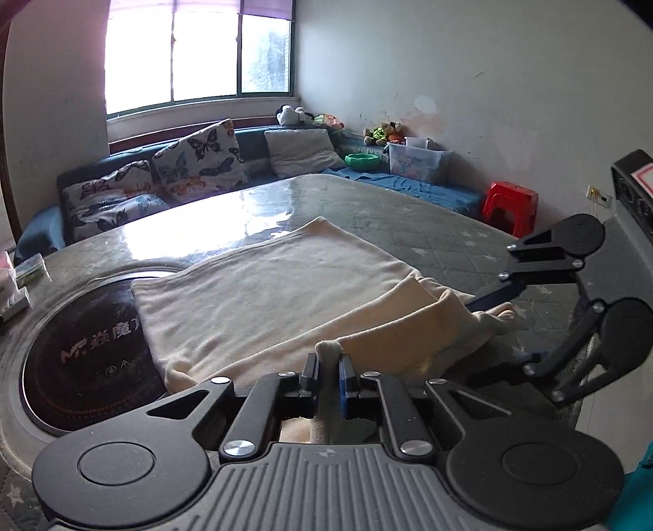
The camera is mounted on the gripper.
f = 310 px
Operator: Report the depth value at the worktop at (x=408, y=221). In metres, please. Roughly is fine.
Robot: 0.51 m
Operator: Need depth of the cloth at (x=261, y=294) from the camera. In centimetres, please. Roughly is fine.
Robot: 30 cm
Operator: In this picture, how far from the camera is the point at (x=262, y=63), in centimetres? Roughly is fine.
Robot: 257 cm
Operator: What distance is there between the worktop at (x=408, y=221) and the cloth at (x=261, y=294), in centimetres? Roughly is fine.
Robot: 31 cm
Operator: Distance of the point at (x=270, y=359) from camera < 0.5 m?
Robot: Yes
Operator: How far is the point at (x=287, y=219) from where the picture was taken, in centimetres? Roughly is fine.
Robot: 50 cm
